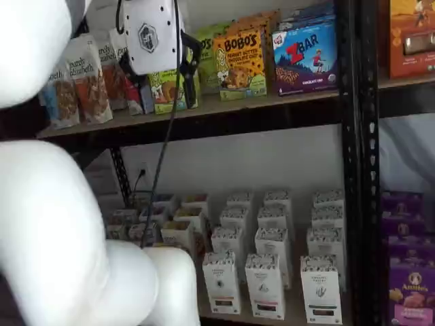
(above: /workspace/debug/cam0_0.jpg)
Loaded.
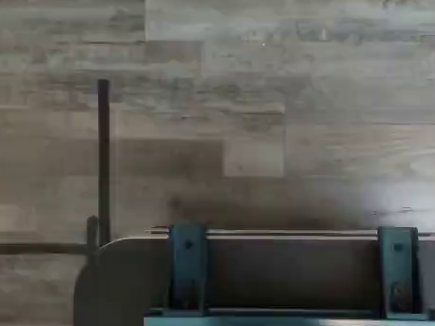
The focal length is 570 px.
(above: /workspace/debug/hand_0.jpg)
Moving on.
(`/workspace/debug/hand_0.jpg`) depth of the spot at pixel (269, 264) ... 26.1 in
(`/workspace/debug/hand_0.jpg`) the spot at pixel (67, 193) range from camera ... 40.0 in
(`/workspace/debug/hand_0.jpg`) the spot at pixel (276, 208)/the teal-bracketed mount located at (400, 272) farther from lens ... the spot at pixel (276, 208)
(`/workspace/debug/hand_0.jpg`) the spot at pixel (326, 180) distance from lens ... 38.4 in
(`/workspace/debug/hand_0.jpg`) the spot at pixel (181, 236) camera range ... 25.1 in
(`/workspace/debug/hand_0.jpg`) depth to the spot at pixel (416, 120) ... 38.0 in
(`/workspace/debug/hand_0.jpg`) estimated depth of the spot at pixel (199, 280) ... 24.8 in
